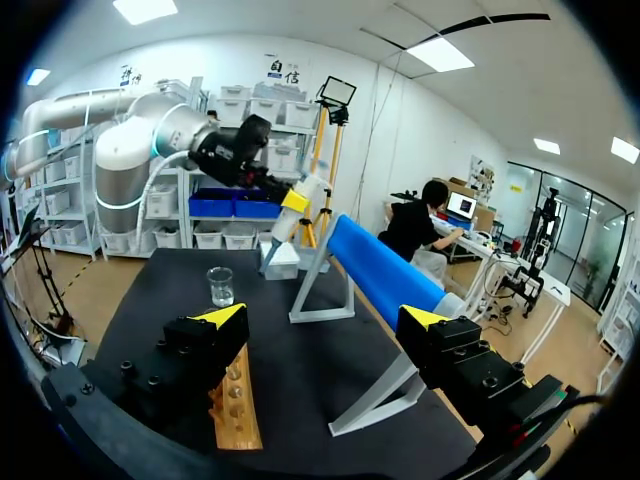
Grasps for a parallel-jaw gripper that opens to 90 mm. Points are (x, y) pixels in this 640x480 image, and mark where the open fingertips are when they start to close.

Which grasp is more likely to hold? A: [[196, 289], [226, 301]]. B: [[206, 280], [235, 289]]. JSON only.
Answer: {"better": "B", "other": "slips"}

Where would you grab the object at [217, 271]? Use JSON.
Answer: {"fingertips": [[204, 286], [237, 282]]}

